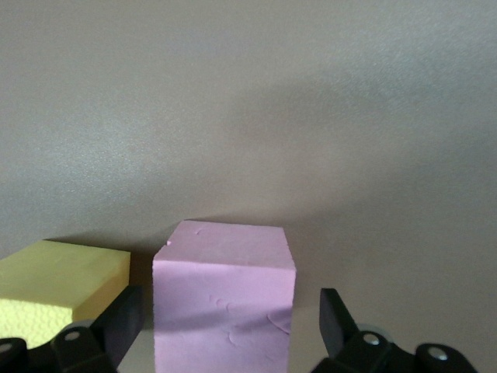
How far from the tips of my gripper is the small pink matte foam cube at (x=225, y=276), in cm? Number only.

4.0

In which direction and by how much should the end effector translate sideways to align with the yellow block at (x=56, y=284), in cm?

8.7 to the left

